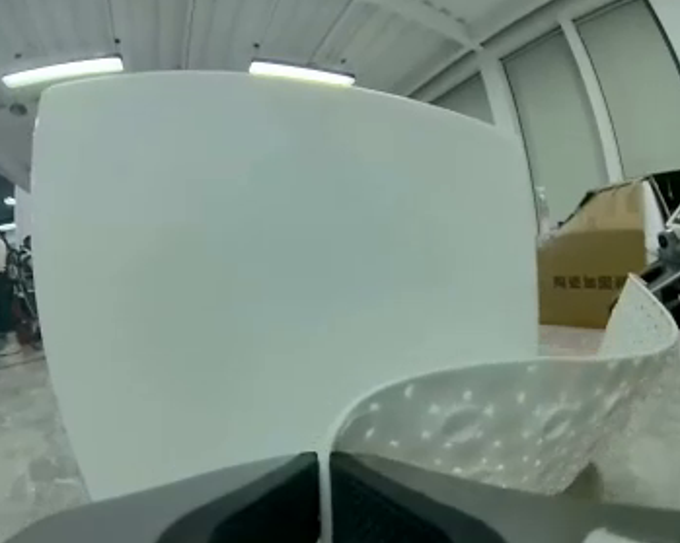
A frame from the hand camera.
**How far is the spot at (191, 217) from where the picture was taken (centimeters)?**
Approx. 24.7 cm

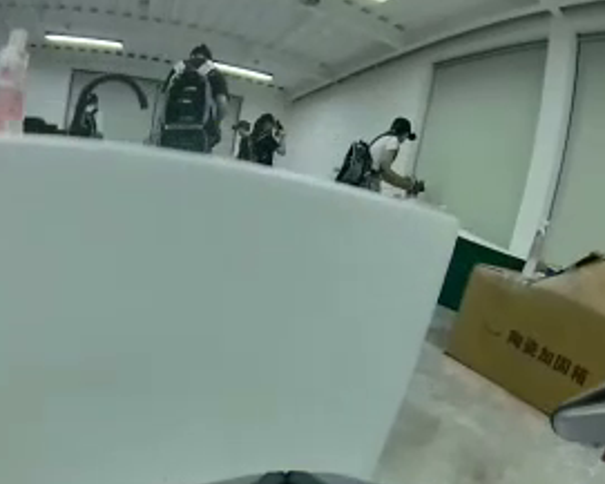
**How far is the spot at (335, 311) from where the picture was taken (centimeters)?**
Approx. 39.3 cm

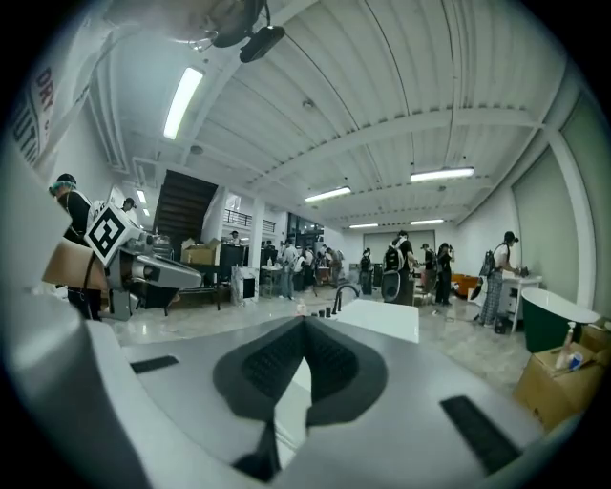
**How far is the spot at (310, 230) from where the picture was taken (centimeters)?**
Approx. 533.1 cm

